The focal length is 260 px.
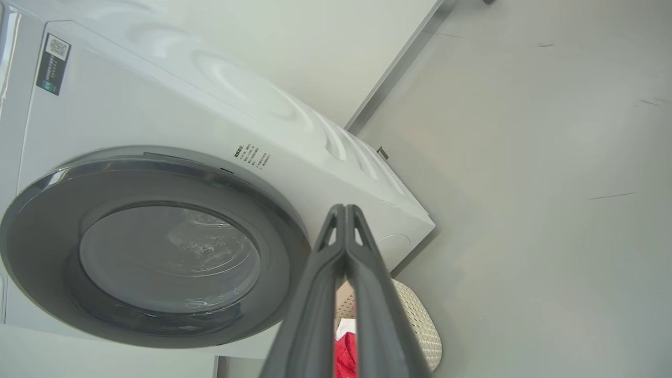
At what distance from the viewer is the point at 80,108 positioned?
0.225 meters

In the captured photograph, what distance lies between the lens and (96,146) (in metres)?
0.234

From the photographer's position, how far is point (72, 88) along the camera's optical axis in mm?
215

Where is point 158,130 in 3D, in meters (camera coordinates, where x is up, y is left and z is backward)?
(0.054, 0.165, -0.242)

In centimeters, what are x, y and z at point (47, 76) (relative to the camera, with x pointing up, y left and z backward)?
(9.8, 25.1, -21.2)

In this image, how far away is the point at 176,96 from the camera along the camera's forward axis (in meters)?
0.231

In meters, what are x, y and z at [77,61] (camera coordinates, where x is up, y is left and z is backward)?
(0.106, 0.213, -0.204)

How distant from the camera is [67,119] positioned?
9.00 inches

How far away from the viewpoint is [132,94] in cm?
22.4

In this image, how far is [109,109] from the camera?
226 millimetres

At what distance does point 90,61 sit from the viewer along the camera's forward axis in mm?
206

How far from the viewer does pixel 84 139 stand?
0.233 meters
